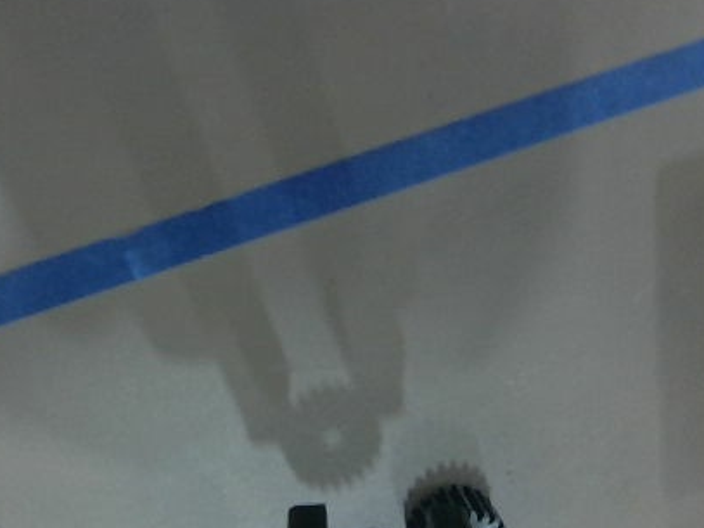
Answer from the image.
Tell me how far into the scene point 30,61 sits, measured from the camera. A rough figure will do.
14 centimetres

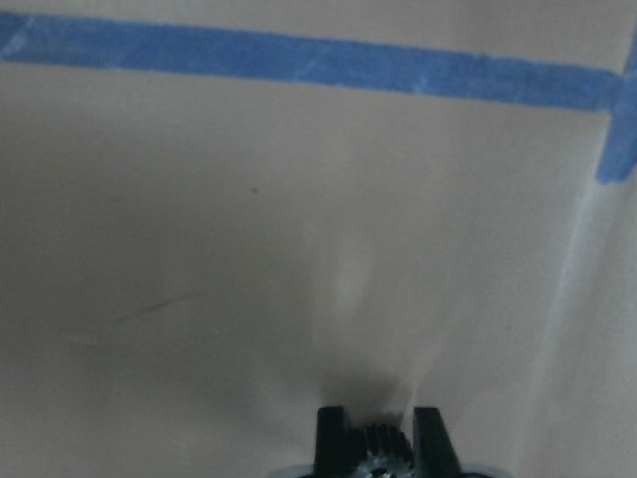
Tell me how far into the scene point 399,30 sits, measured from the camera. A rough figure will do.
12 centimetres

